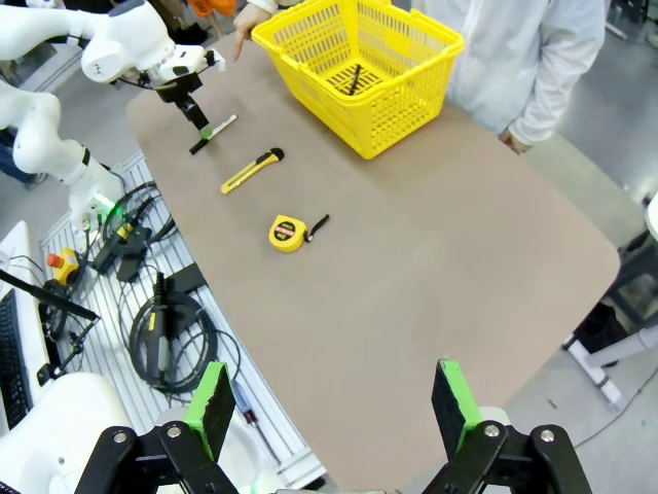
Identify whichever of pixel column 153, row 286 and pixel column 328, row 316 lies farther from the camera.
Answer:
pixel column 153, row 286
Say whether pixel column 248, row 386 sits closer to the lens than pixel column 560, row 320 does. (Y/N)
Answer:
N
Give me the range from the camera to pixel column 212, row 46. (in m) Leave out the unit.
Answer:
0.998
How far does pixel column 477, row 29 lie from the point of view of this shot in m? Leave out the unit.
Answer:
0.584
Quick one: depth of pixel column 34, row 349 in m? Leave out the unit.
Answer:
0.752
